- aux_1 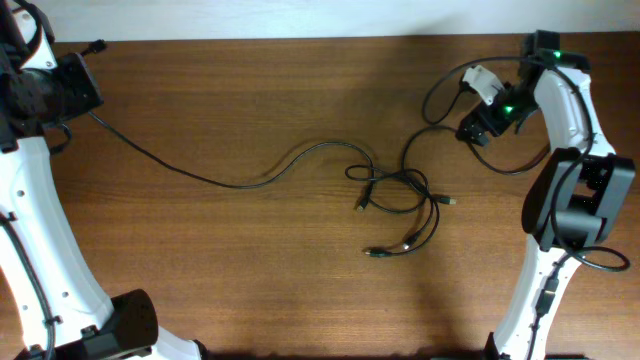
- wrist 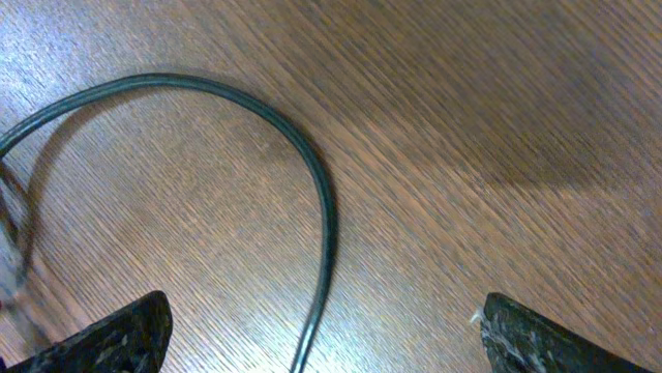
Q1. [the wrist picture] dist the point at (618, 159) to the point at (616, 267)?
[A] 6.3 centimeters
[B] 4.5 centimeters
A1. [B]

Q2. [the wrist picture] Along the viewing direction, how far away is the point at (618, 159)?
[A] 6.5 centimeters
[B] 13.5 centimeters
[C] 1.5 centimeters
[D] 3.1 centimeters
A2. [B]

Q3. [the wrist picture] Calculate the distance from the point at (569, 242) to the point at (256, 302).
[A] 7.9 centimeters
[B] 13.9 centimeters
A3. [B]

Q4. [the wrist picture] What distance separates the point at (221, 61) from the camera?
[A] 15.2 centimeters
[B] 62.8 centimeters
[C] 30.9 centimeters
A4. [A]

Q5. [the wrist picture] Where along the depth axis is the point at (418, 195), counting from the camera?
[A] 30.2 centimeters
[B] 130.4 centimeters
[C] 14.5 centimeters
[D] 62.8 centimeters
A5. [C]

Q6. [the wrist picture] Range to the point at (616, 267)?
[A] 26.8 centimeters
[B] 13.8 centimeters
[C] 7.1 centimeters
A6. [B]

